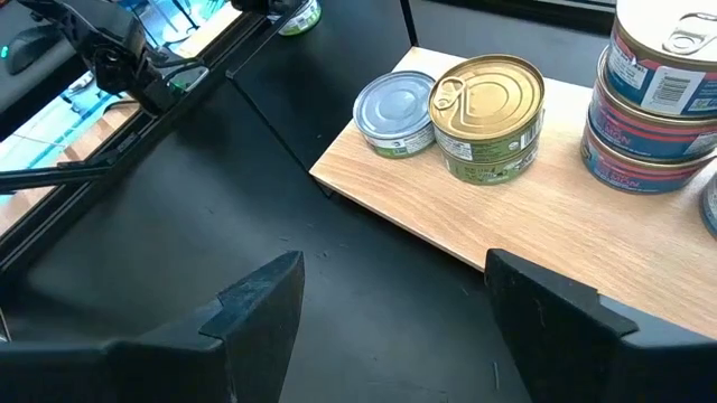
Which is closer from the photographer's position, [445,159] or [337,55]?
[445,159]

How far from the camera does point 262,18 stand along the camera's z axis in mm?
629

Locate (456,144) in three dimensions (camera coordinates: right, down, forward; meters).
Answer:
(0.068, -0.044, 0.275)

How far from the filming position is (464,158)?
0.29 m

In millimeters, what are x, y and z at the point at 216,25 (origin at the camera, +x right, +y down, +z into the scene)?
(-275, -330, 670)

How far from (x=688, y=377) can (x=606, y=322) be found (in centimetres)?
1.6

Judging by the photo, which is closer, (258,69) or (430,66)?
(430,66)

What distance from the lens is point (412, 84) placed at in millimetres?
341

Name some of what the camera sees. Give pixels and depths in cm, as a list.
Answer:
- silver-lidded can (394, 110): 34.1 cm
- gold-lidded can (489, 112): 26.6 cm

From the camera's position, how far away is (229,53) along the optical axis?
0.61 meters

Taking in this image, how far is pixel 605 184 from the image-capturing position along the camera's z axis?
0.27 m

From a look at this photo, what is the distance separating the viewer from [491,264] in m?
0.10

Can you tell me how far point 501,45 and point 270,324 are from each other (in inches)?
18.28

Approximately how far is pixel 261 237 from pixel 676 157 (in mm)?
367

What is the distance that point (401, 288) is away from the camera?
0.34 m

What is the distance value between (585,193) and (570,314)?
255 millimetres

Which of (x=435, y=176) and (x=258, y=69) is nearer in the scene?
(x=435, y=176)

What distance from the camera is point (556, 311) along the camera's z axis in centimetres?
7.3
